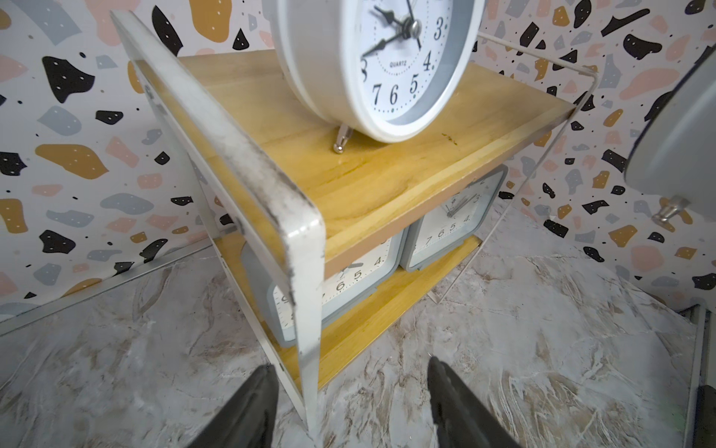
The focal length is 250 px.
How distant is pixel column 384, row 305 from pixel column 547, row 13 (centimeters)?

70.2 cm.

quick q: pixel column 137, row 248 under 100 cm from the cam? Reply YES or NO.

YES.

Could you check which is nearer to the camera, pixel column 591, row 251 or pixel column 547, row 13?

Pixel column 547, row 13.

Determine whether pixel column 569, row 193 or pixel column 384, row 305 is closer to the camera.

Pixel column 384, row 305.

